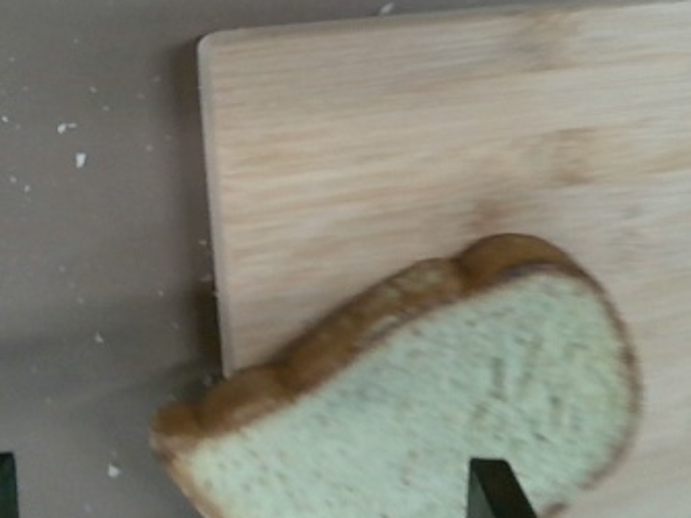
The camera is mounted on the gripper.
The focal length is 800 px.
Query: How much distance lies between the spot at pixel (514,104) and the wooden cutting board located at (609,186), point to point?
Result: 4.7 cm
Query: Could you figure out which of the wooden cutting board located at (609,186) and the spot at pixel (219,201) is farther away?
Result: the wooden cutting board located at (609,186)
Query: 40 cm — is the spot at pixel (209,417) closer than that to the camera? Yes or no?
Result: yes
Query: Distance of the spot at pixel (382,459) from the lens?
Result: 25.0 cm
Query: Give me the range from the camera to the spot at pixel (93,349).
Result: 24.0 cm
Query: How far off is the spot at pixel (312,455) from whoever took this picture?
Result: 24.0 cm
